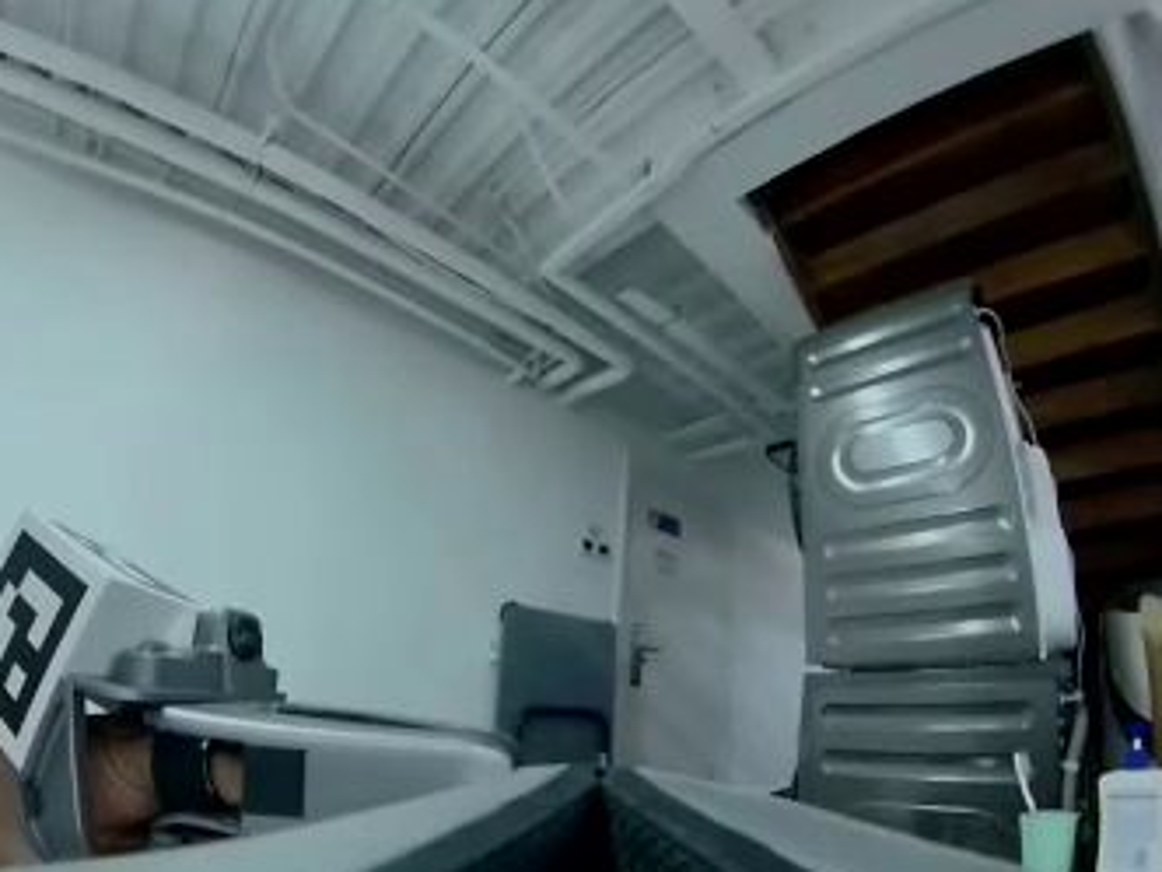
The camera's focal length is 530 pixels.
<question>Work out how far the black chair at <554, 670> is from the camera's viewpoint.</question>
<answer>2174 mm</answer>
